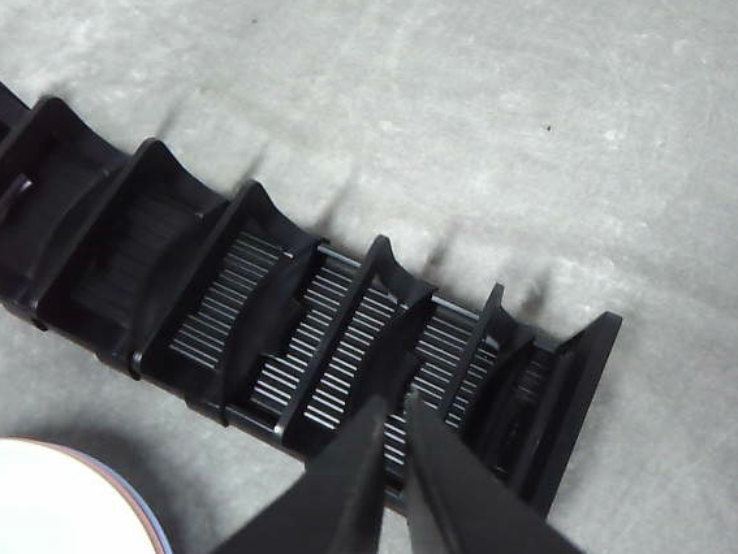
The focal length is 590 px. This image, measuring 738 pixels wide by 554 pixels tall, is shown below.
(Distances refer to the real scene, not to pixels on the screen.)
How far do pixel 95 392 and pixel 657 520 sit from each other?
0.31 m

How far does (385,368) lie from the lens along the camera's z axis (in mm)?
315

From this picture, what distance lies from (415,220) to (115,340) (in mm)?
185

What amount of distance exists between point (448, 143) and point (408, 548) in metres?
0.24

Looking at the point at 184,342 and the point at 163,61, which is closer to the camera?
the point at 184,342

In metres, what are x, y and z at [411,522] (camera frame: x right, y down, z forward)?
(0.008, 0.046, 0.111)

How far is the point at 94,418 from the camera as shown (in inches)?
13.27

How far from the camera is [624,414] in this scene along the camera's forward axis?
12.10 inches

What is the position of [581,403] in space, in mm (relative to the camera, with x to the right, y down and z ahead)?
(87, 52, 238)

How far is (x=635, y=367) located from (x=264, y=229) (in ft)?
0.71

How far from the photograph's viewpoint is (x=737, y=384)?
30.6cm

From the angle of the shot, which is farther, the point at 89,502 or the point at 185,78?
the point at 185,78

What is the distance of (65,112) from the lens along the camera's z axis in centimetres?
38.5

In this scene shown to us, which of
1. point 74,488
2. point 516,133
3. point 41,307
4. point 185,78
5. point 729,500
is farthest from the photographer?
point 185,78

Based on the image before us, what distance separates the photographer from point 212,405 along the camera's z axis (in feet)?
1.01

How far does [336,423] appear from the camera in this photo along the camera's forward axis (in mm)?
305

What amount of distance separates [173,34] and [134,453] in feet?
0.96

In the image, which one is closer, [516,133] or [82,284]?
[82,284]

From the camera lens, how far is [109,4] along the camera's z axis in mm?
448

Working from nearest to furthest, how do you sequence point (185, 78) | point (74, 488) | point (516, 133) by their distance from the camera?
point (74, 488)
point (516, 133)
point (185, 78)

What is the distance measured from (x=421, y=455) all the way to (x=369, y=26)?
0.38m

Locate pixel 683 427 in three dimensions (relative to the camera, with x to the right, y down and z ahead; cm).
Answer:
(16.4, 7.9, 30.2)

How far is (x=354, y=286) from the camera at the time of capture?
268 mm
